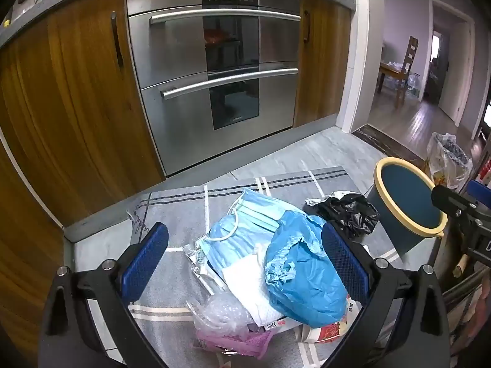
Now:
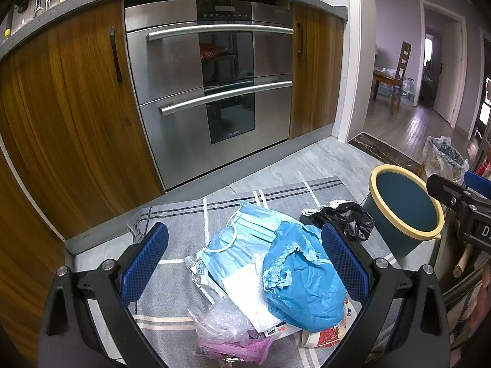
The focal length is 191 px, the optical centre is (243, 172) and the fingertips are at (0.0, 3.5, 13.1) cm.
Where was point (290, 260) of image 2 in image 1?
[294, 252]
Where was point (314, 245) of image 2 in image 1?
[318, 236]
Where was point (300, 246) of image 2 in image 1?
[304, 237]
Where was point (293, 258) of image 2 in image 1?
[296, 249]
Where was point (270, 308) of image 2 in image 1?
[271, 301]
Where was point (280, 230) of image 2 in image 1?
[284, 219]
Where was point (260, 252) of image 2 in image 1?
[262, 241]
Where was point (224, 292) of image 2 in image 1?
[224, 282]
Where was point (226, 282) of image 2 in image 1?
[226, 273]
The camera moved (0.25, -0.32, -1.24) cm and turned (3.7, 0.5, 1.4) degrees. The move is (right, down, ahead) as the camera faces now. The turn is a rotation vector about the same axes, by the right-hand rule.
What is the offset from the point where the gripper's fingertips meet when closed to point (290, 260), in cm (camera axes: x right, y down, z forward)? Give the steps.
Match in image 1: (294, 252)
Lens distortion: too large to triangulate
Estimated depth ≈ 22.1 cm
Right of the camera ≈ 6.1 cm
Down from the camera ≈ 11.4 cm
From the fingertips = (right, down, depth) - fingertips = (6.1, 11.4, 22.1) - (0.0, 3.5, 13.1) = (6.1, 7.9, 9.0) cm
Would the fingertips close on that exact spot? no
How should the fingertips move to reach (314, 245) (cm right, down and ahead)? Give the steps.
Match in image 1: (318, 236)
Lens distortion: too large to triangulate
Estimated depth ≈ 27.3 cm
Right of the camera ≈ 11.4 cm
Down from the camera ≈ 11.6 cm
From the fingertips = (right, down, depth) - fingertips = (11.4, 11.6, 27.3) - (0.0, 3.5, 13.1) = (11.4, 8.1, 14.2) cm
Would the fingertips close on that exact spot? no
